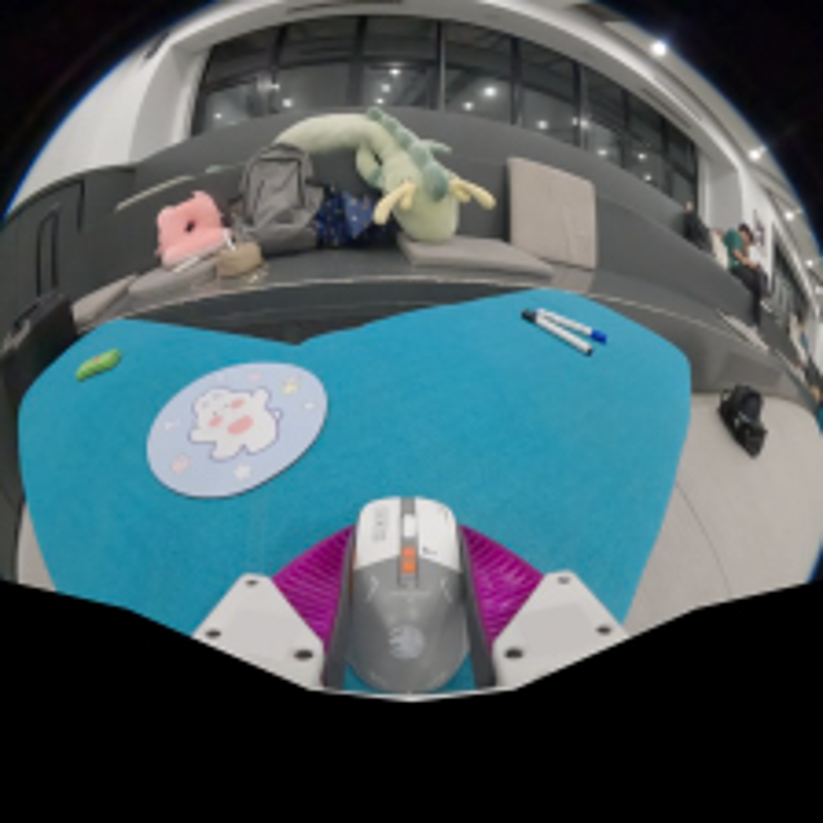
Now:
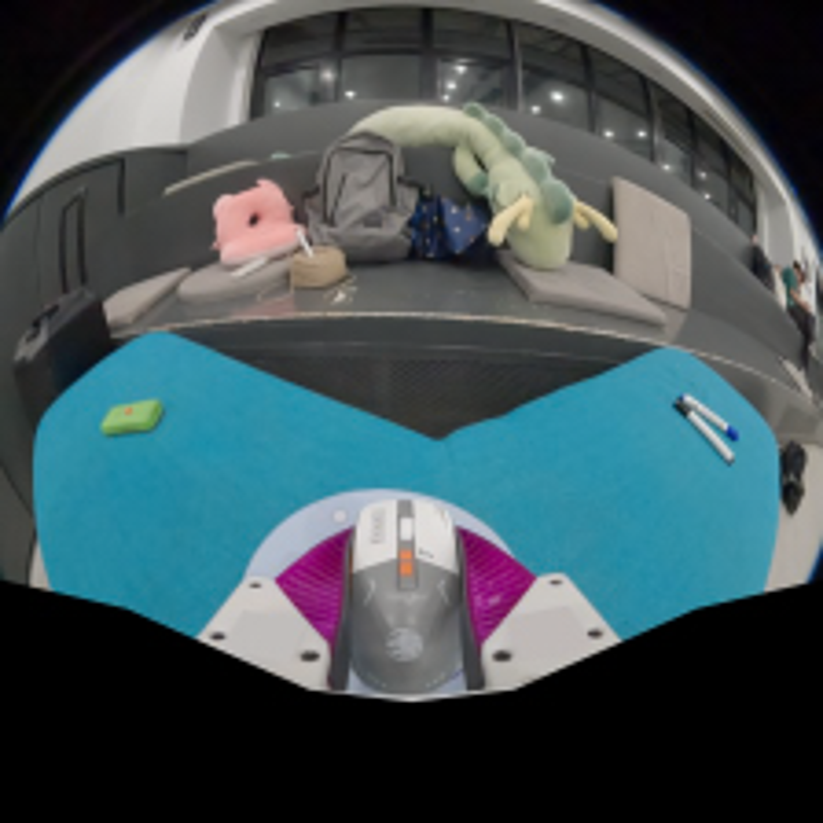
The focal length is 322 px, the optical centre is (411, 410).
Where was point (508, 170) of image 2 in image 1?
[397, 162]
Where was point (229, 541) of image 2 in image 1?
[155, 405]
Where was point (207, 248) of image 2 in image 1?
[151, 254]
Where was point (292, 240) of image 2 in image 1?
[219, 241]
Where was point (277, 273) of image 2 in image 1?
[207, 268]
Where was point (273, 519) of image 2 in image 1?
[183, 390]
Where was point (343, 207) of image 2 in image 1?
[260, 209]
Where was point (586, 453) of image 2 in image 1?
[411, 341]
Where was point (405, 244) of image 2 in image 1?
[312, 235]
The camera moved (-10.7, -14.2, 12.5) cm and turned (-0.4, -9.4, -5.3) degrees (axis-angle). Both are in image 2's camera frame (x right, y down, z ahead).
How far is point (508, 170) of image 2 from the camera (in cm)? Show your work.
In image 1: (397, 162)
Lens distortion: too large to triangulate
Depth ≈ 67.8 cm
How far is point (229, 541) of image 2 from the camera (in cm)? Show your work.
In image 1: (155, 405)
Lens distortion: too large to triangulate
Depth ≈ 21.6 cm
